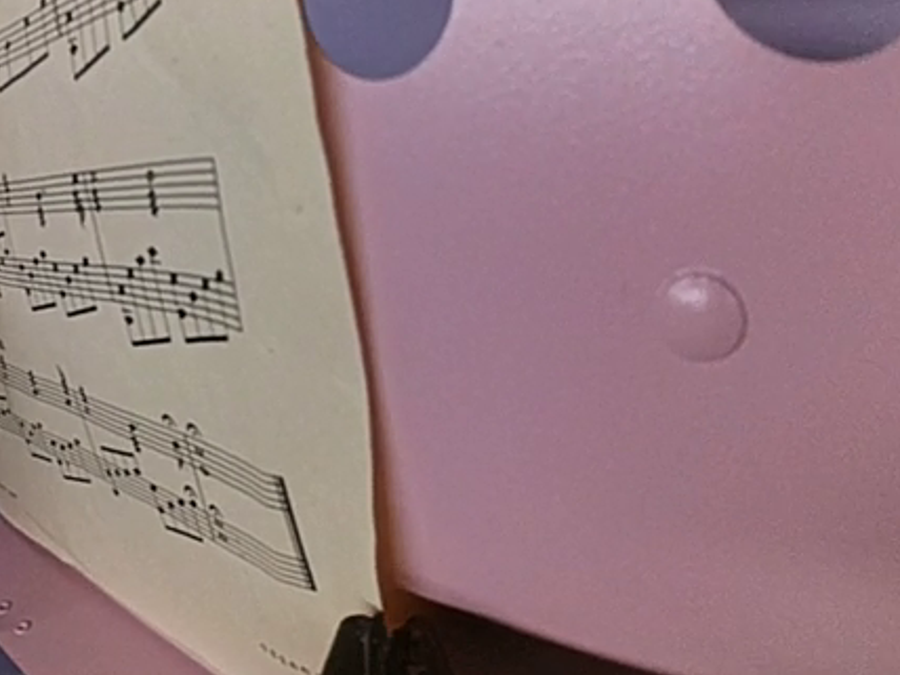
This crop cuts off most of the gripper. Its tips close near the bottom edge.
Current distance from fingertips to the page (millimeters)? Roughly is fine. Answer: 74 millimetres.
